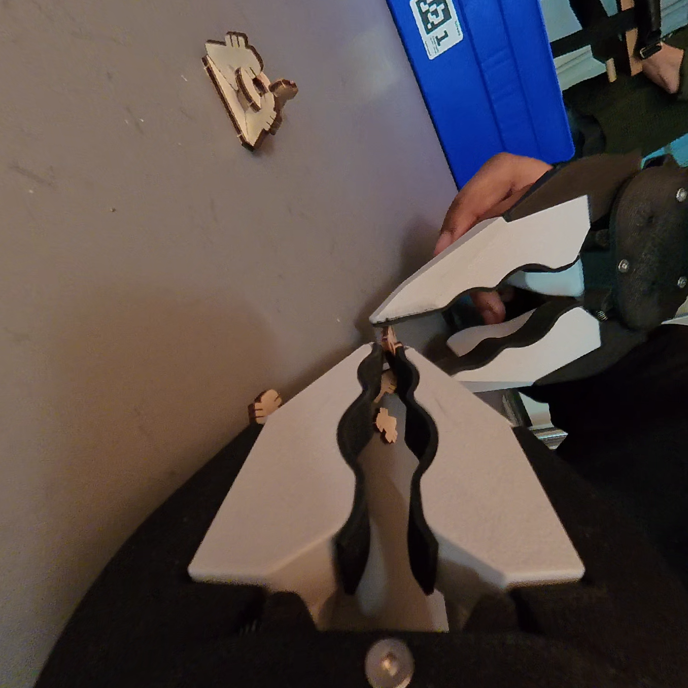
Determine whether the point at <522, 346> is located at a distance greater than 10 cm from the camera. yep
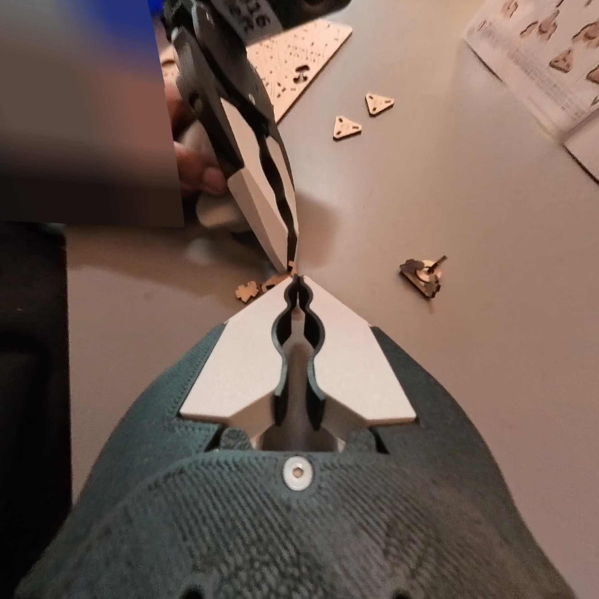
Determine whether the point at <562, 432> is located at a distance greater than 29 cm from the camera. nope
